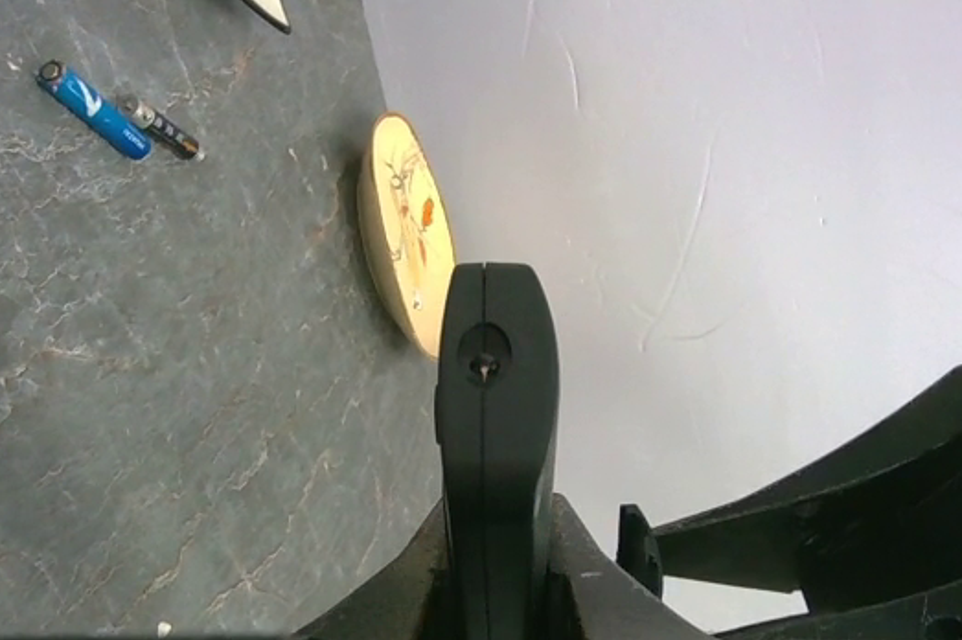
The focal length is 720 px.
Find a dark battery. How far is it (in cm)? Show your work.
Location: (166, 133)
Opposite edges: (120, 99), (201, 157)
Apparent size = √((201 - 120)² + (157 - 99)²) = 100 px
Actual size ≈ 4.0 cm
Distance from the camera = focal length × actual size / apparent size = 720 × 4.0 / 100 = 28.8 cm
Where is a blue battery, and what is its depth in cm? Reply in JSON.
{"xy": [59, 80], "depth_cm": 23.7}
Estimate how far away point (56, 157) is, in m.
0.240
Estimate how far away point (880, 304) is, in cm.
68.2
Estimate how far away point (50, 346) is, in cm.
22.6
